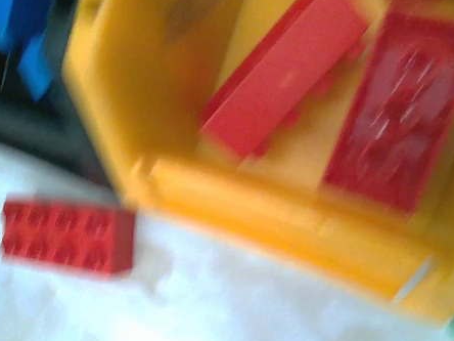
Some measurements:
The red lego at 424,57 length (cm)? 6.2 cm
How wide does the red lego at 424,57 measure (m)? 0.031 m
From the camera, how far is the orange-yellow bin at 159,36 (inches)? 5.0 in
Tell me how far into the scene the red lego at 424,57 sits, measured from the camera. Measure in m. 0.130 m
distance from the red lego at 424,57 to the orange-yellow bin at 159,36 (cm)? 8.6 cm
